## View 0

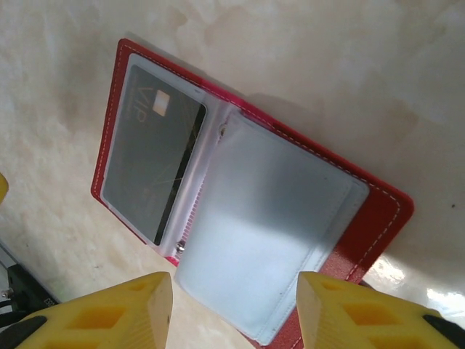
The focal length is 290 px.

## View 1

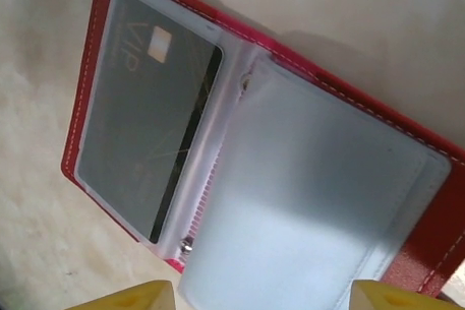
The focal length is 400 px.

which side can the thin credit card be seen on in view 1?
left
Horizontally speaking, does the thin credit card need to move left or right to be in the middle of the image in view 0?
right
